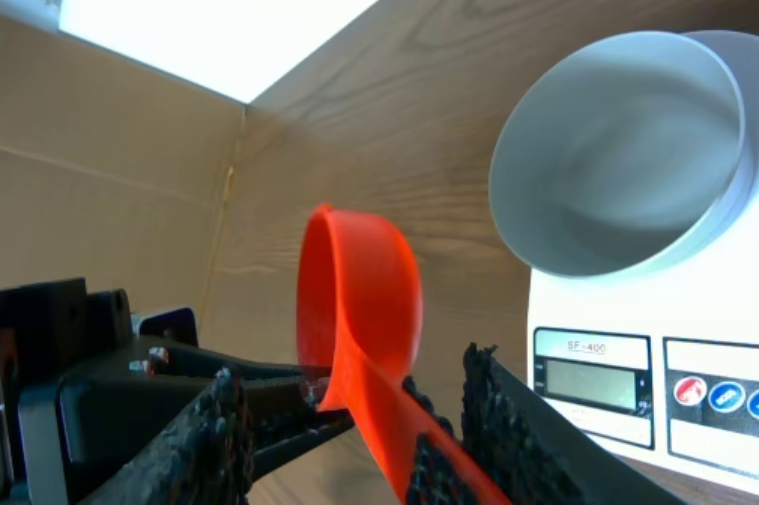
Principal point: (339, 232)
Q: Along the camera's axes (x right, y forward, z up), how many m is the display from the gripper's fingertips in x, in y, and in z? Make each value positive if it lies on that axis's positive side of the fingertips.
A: (0.140, 0.170, -0.048)
